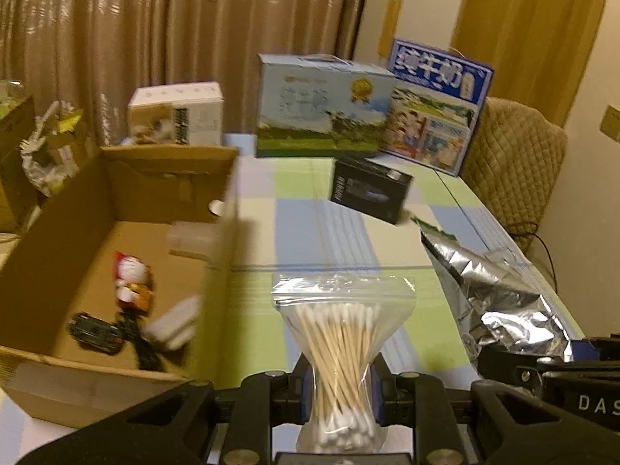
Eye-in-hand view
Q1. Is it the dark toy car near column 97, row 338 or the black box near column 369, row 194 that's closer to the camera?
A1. the dark toy car

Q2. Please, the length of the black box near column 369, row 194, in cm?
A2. 12.5 centimeters

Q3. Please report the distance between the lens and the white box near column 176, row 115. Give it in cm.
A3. 52.8 centimeters

